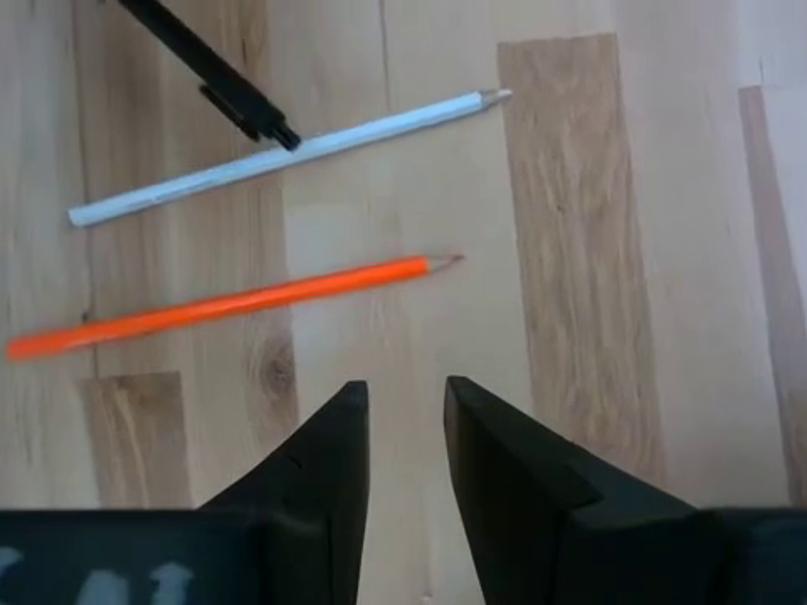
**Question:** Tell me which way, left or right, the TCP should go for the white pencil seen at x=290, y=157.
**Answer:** left

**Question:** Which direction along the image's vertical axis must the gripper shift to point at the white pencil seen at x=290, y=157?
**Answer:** up

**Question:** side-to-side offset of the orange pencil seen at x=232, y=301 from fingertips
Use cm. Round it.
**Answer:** left by 6

